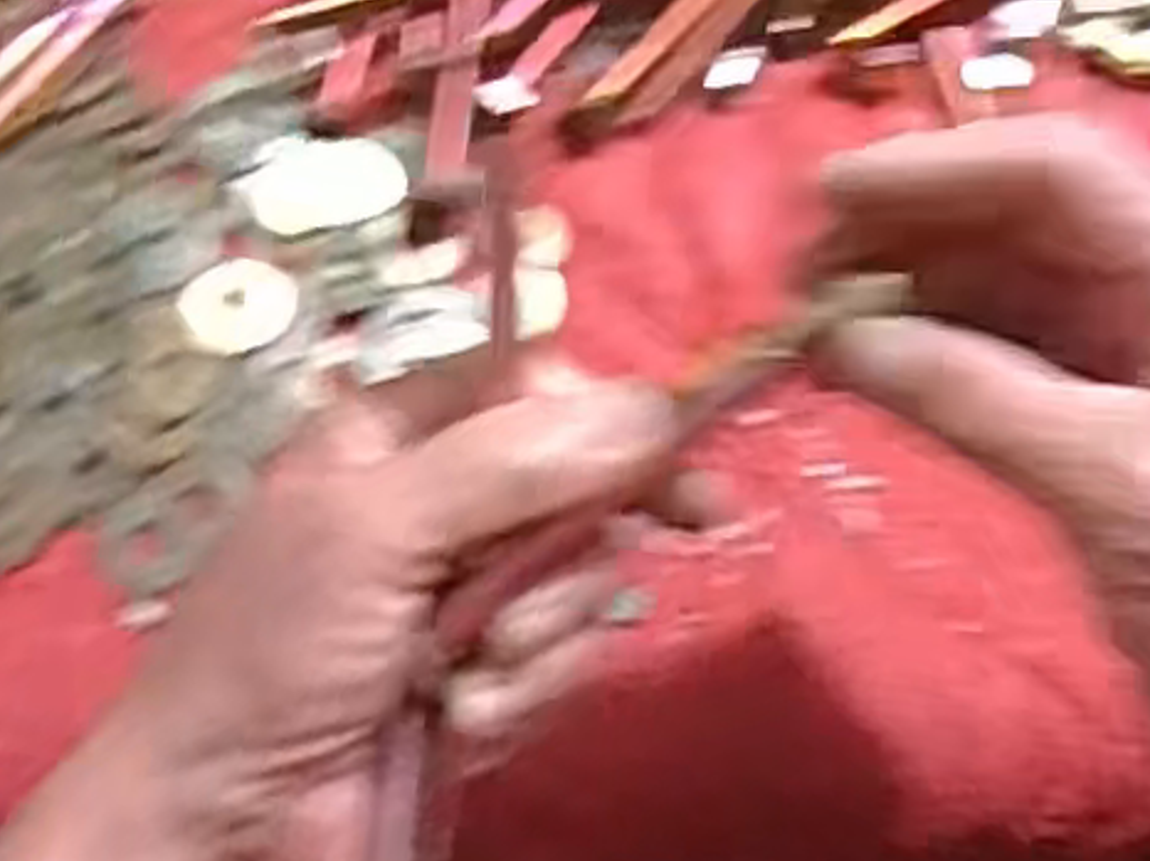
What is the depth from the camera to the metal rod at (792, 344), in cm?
29.7
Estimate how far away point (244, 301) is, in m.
0.425
